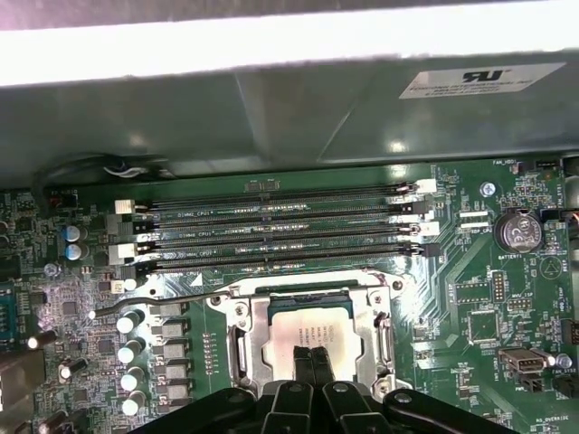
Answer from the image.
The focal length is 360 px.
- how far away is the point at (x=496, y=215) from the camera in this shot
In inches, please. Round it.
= 7
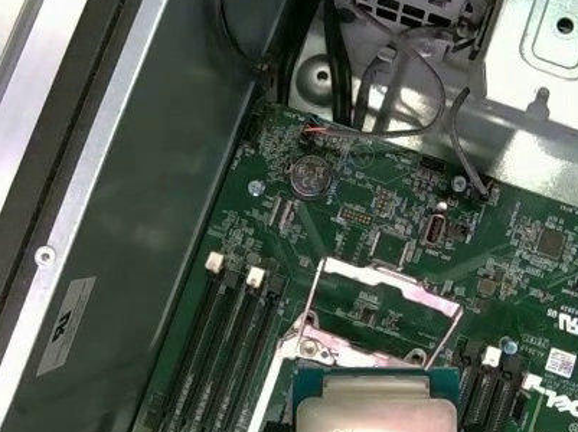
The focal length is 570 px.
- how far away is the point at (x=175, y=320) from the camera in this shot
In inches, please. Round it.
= 11
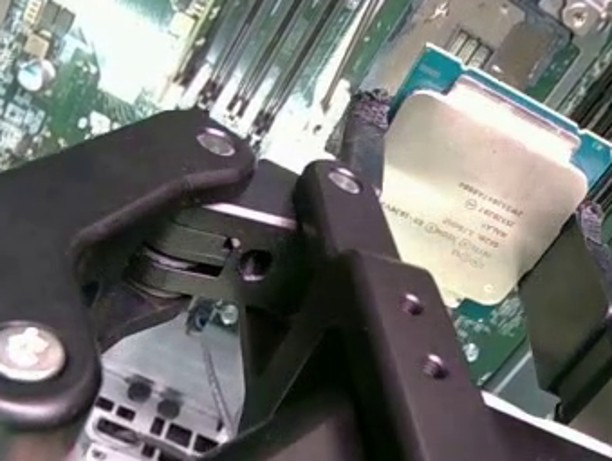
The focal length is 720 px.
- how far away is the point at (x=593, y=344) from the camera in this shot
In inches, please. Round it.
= 5
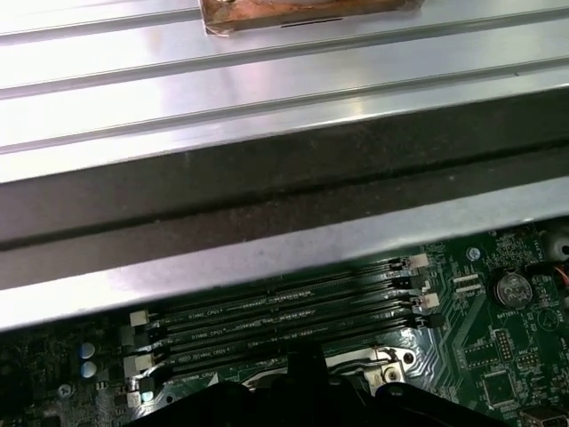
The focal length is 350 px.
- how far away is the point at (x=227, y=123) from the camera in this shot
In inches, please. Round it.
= 9
